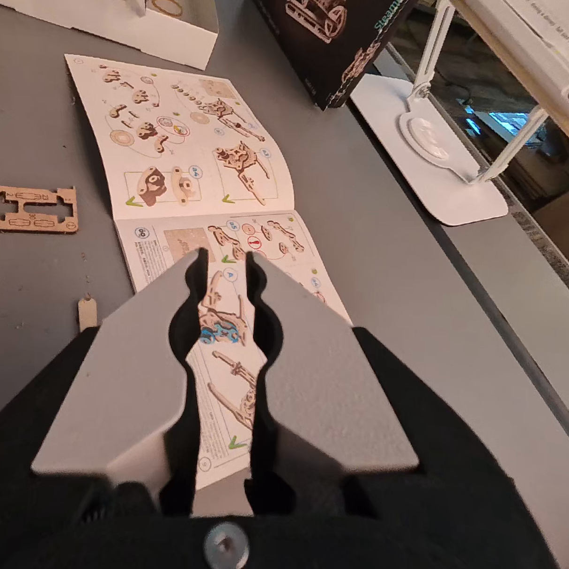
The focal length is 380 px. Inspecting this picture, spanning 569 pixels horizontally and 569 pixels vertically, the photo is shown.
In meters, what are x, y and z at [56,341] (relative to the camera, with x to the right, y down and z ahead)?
(-0.111, 0.028, 0.167)

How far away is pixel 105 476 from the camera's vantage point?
59 millimetres

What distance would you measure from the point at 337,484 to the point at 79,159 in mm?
237

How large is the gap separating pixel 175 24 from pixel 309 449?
33.7cm

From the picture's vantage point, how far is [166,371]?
79 mm

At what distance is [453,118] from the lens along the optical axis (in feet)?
9.117

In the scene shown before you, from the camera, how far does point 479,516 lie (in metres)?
0.062

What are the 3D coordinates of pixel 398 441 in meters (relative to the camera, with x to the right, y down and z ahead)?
(0.019, 0.028, 0.071)

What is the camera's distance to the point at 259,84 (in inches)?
14.38

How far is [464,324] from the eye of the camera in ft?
1.128

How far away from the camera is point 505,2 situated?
1.032ft

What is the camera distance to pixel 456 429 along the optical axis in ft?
0.247

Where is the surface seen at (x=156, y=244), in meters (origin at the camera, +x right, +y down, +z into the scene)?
(-0.079, -0.023, 0.218)

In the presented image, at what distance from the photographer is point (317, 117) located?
0.388 m
